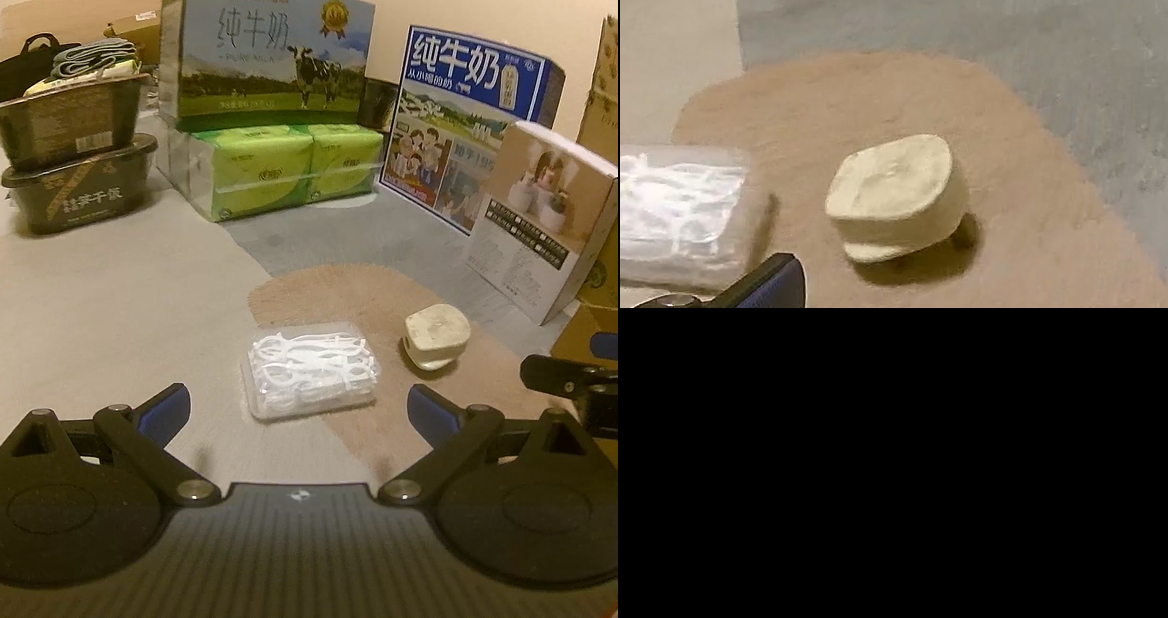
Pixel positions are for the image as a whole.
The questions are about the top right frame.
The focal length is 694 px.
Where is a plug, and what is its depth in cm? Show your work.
Position in the image: (898, 194)
Opposite edges: (830, 220), (964, 177)
Size in the image = √((964 - 830)² + (220 - 177)²) = 141 px
Actual size ≈ 5.1 cm
Distance from the camera = focal length × actual size / size in the image = 694 × 5.1 / 141 = 25.1 cm
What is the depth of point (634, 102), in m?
0.341
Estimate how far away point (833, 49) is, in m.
0.375
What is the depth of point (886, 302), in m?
0.244
